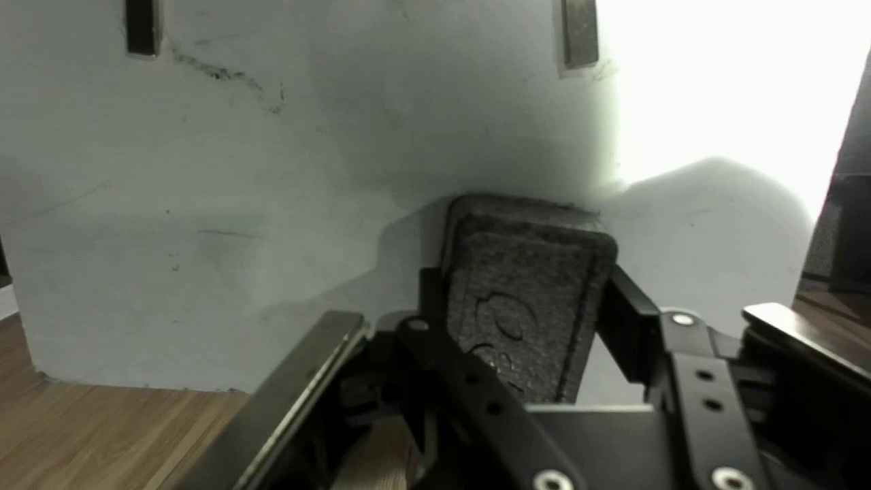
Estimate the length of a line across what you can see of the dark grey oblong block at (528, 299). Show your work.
Physical span ≈ 4.7 cm
Opposite edges: (443, 282), (597, 314)
Apparent span = √((597 - 443)² + (314 - 282)²) = 157 px
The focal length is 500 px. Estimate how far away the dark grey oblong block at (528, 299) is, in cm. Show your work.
Distance = focal length · physical span / apparent span = 500 · 4.7 / 157 = 15.0 cm
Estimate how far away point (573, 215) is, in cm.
16.0
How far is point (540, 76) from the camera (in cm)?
15.9
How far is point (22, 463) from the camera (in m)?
0.50
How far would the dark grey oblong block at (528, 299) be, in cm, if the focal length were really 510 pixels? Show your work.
Distance = focal length · physical span / apparent span = 510 · 4.7 / 157 = 15.3 cm
